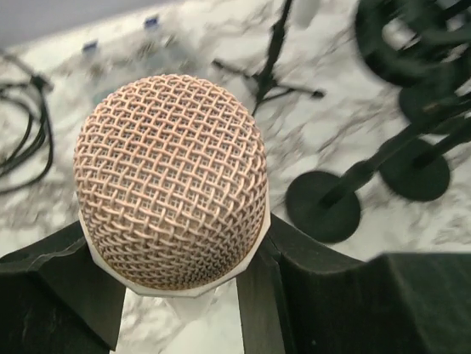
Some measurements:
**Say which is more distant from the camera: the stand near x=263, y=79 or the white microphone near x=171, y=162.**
the stand

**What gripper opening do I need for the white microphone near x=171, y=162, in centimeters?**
5.6cm

